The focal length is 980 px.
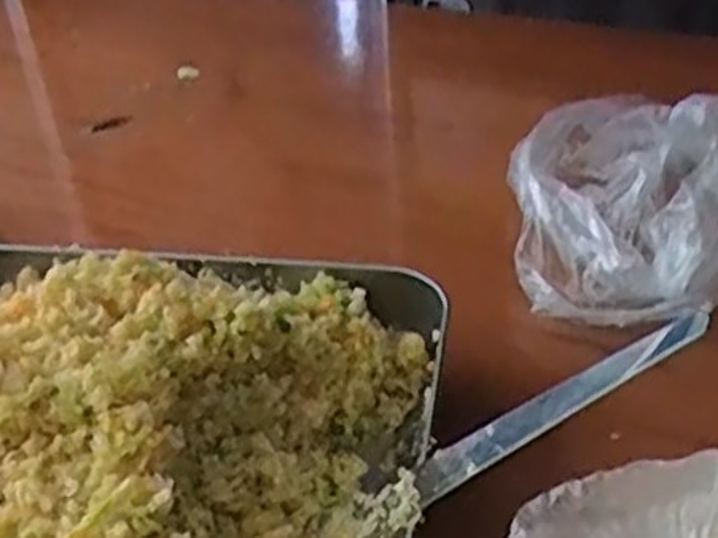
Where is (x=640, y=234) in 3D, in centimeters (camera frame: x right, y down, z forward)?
(13.7, -1.7, 47.8)

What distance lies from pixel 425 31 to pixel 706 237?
51.8 centimetres

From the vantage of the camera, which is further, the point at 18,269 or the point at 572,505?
the point at 18,269

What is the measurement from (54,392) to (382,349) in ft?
0.458

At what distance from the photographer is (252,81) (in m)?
0.691

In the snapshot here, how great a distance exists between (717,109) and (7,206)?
411 millimetres

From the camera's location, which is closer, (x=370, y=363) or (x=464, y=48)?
(x=370, y=363)

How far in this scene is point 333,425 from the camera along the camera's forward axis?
0.406 meters

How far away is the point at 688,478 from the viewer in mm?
260

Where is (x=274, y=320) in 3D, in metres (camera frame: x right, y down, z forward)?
(-0.033, 0.020, 0.384)

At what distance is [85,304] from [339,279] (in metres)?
0.111

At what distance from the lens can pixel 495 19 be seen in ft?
2.955

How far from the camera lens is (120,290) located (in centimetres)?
39.0

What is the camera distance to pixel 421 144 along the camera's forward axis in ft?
3.174

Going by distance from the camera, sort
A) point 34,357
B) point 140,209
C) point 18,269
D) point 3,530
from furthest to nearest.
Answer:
point 140,209, point 18,269, point 34,357, point 3,530

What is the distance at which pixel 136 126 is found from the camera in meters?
0.677

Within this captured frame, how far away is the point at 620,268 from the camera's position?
1.489ft

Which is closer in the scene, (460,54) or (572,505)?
(572,505)

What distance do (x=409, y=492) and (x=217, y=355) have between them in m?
0.093

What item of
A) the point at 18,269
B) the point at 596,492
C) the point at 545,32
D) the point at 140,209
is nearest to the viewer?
the point at 596,492

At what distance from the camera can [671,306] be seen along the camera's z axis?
45.0cm

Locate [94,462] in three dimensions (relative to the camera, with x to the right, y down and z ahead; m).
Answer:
(-0.090, 0.066, 0.333)

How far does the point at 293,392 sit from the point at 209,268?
0.093 m
